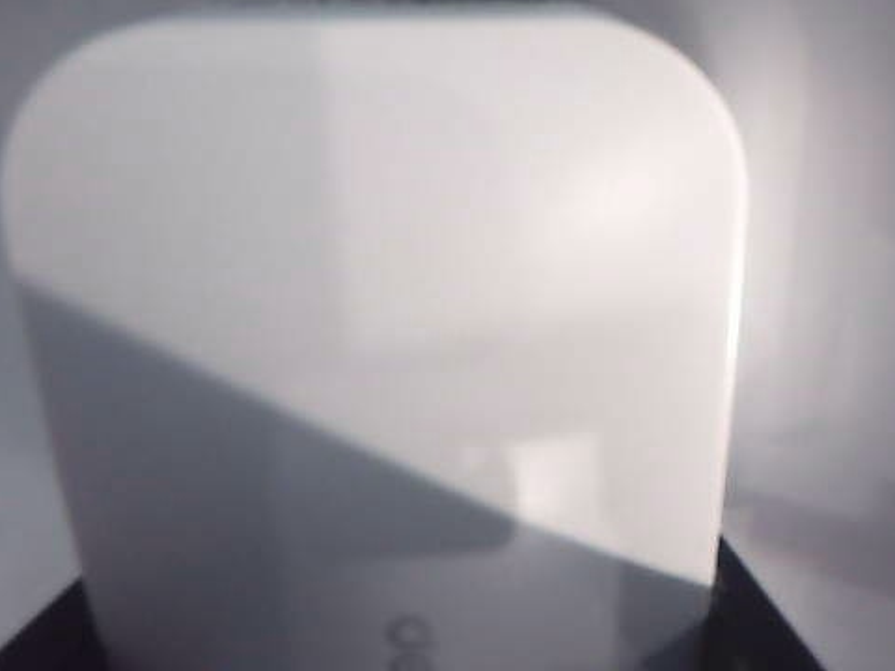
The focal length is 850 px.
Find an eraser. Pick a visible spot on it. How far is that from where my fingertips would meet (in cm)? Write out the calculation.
Where the fingertips would meet: pixel (431, 551), depth ≈ 9.6 cm
Eraser: pixel (370, 336), depth ≈ 8.1 cm
Forward = object depth - fingertip depth = 8.1 - 9.6 = -1.5 cm
Right of the fingertips ≈ -0.5 cm
Down from the fingertips ≈ -2.6 cm
Distance = sqrt(forward^2 + right^2 + down^2) = sqrt((-1.5)^2 + (-0.5)^2 + (-2.6)^2) = 3.0 cm
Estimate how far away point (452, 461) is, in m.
0.086
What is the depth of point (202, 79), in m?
0.073
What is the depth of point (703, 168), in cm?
7.9
